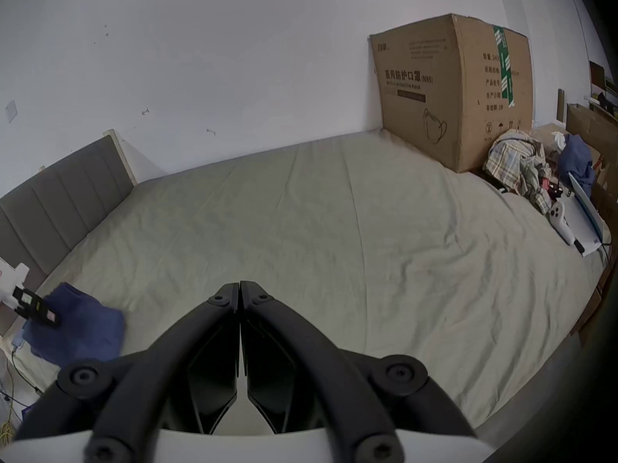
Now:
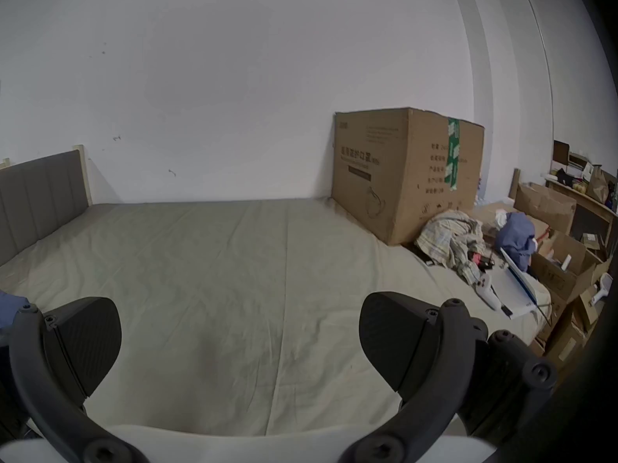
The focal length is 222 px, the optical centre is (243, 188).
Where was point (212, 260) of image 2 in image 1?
[272, 212]
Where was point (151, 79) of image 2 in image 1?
[165, 43]
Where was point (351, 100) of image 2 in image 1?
[383, 20]
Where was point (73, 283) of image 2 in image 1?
[127, 267]
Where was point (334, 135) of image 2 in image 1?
[374, 60]
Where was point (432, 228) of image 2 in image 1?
[500, 150]
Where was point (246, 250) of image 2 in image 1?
[307, 196]
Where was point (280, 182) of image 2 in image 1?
[327, 120]
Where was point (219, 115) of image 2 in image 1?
[247, 60]
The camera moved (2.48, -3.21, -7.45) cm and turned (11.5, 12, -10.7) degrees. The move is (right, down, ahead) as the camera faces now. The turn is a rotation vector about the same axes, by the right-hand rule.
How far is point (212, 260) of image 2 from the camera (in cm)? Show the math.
Same point in image 1: (272, 212)
Lens distortion: small
Without the rotation = (272, 212) rotated by (-11.5, -12, 10.7) degrees = (216, 259)
Disparity in x = 216 − 212 = 4 px, too small to triangulate
Depth by eye ≈ 67.5 cm
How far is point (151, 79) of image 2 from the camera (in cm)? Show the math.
Same point in image 1: (165, 43)
Lens distortion: too large to triangulate
Depth by eye ≈ 107.6 cm
